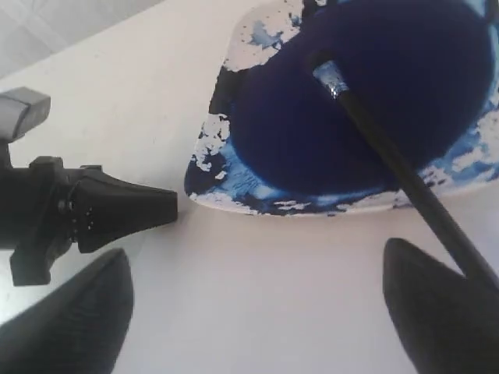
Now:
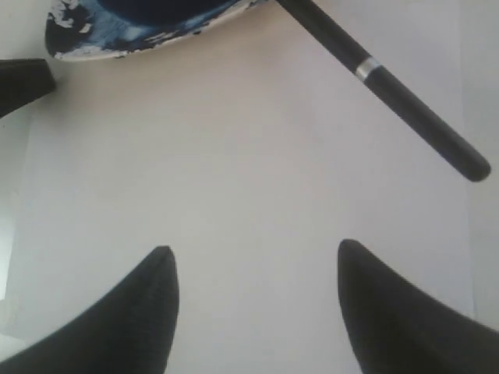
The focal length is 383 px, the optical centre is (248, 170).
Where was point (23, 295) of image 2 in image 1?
out of view
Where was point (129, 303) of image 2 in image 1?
on the gripper
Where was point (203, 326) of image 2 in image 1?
out of view
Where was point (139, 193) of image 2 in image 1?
[230, 359]
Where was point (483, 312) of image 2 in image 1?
out of view
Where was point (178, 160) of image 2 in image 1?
[282, 339]
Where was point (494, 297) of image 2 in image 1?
out of view
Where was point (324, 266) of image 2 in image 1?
out of view
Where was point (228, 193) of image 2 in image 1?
out of view
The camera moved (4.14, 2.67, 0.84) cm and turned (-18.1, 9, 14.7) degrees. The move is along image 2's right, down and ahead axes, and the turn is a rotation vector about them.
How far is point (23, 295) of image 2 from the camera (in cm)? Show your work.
Match in image 1: out of view, so can't triangulate
Depth ≈ 28.5 cm
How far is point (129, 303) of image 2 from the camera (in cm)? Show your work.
Match in image 1: it moves with the camera, so can't triangulate
Depth ≈ 8.6 cm
